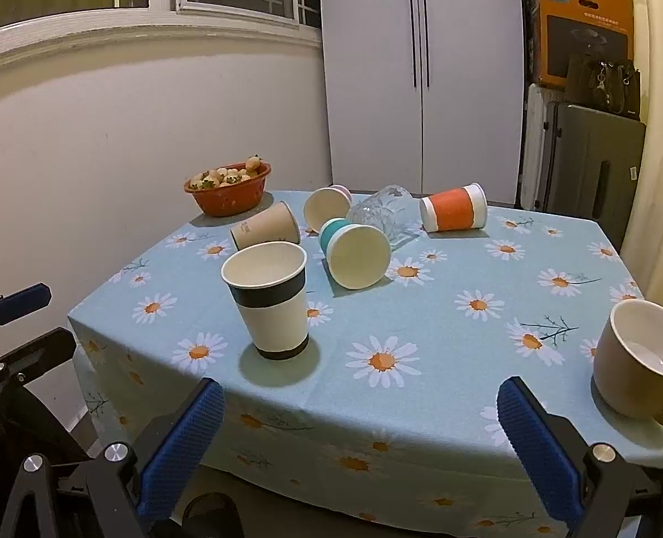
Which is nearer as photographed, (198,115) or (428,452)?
(428,452)

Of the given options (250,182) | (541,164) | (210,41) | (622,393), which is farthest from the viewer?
(541,164)

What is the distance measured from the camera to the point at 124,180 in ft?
2.44

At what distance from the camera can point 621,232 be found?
3.077 ft

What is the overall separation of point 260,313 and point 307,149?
150.1 cm

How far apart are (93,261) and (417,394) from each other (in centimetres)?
79.2

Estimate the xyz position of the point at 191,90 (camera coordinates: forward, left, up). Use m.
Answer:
(0.885, 0.437, 0.552)

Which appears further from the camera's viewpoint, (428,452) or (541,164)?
(541,164)

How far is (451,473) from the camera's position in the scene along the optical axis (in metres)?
0.22

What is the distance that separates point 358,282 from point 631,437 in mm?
328

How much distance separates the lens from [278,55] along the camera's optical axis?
49.12 inches

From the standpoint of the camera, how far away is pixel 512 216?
0.54m

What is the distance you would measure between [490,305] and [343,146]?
158.0 centimetres

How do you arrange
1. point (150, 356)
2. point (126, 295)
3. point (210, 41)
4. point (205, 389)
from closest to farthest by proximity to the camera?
point (205, 389) < point (150, 356) < point (126, 295) < point (210, 41)

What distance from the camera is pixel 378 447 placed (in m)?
0.24

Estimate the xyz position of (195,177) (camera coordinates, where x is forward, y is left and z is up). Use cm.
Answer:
(65.1, 28.3, 19.0)

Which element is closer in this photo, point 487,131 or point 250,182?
point 250,182

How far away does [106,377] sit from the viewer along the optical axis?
404 millimetres

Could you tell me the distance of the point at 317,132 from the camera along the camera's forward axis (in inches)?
66.83

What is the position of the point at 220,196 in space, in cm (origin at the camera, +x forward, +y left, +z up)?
(60.7, 20.7, 13.6)

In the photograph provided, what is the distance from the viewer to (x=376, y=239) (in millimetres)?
379

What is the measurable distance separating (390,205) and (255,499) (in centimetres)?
58.8

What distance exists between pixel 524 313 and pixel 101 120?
928 millimetres
